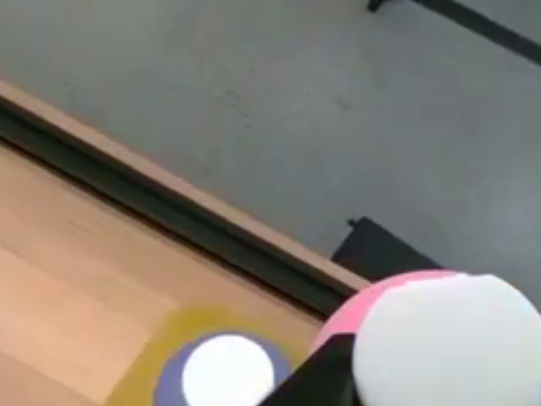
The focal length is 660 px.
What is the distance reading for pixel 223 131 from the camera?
1.478 metres

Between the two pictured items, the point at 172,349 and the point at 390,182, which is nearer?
the point at 172,349

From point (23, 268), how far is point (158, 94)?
1158 millimetres

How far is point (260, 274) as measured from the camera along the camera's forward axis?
0.385 meters

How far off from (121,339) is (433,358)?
30.9cm

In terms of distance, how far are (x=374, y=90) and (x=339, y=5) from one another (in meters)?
0.271

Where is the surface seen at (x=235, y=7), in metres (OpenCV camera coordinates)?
(-0.073, -0.466, 1.658)

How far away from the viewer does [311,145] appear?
1.476 metres

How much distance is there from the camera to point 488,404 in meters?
0.080

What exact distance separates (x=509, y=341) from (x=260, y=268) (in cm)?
30.5

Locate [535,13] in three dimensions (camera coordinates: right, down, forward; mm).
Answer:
(722, -520, 1744)

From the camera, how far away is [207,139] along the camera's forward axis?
57.61 inches

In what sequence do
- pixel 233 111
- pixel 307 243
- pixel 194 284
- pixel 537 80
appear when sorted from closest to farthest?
pixel 194 284
pixel 307 243
pixel 233 111
pixel 537 80

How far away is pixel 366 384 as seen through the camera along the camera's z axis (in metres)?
0.085

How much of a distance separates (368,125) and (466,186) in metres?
0.263

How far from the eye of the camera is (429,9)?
171.5cm

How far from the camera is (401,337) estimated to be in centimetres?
8.6

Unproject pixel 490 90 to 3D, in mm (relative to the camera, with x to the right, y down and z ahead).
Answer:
(547, -280, 1597)

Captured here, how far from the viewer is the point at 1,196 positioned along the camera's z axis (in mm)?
411

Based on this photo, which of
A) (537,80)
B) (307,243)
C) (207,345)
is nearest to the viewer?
(207,345)

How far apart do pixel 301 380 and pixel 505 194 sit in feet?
4.806

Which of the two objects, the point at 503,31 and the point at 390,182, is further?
the point at 503,31

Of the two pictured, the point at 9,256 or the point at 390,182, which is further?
the point at 390,182
